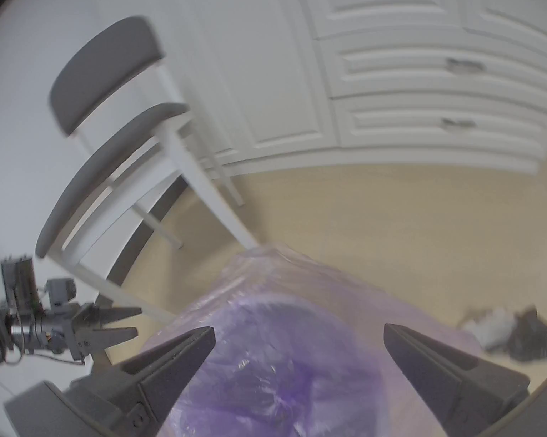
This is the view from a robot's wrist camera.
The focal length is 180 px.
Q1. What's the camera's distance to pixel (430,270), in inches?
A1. 12.3 inches

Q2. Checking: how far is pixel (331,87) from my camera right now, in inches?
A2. 19.0 inches

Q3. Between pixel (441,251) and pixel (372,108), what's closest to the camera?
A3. pixel (441,251)

